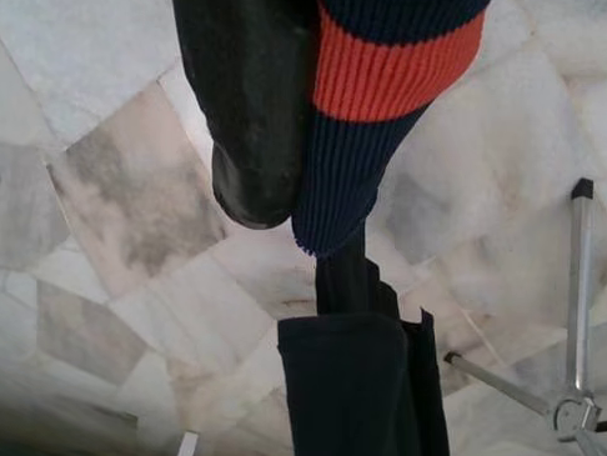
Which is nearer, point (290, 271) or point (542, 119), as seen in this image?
point (542, 119)

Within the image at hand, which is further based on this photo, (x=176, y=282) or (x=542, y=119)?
(x=176, y=282)

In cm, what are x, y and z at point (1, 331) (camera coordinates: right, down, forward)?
(-72.8, 25.0, 116.4)

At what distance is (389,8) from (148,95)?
32.21 inches

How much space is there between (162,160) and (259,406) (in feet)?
2.227

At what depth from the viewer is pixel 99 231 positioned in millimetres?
979

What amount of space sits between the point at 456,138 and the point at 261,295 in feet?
1.592

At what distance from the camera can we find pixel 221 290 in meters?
1.035

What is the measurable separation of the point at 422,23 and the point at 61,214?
101.9 centimetres

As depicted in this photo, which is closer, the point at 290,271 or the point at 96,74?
the point at 96,74

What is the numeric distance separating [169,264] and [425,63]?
98.4cm

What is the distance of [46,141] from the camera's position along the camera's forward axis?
0.880 meters

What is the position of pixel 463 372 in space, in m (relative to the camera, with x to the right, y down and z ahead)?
(0.317, 0.288, 1.007)

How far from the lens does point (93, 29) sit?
0.767m

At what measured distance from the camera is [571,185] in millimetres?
849

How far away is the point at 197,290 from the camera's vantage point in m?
1.042

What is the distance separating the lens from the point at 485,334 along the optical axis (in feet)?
3.385

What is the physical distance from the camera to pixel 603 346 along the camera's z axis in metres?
1.025

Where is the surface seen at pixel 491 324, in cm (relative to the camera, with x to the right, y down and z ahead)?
(37.4, 19.2, 101.8)

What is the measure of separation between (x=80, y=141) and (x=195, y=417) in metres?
0.776

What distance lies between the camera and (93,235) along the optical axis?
3.237ft
